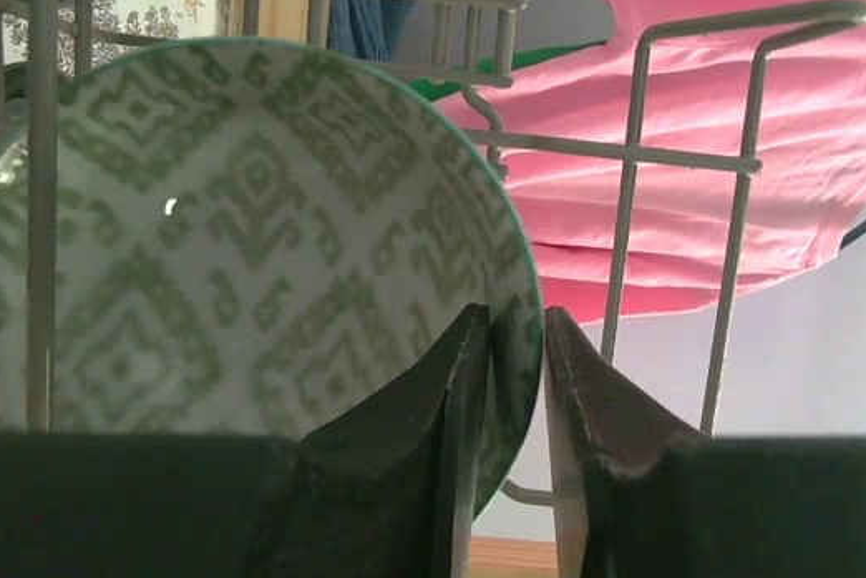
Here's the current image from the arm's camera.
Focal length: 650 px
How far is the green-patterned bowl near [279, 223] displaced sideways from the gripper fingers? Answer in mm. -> left by 61 millimeters
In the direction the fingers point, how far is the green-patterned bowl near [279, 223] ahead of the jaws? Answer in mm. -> around 28 millimeters
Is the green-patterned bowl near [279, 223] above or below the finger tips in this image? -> above
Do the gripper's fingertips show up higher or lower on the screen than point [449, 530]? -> higher
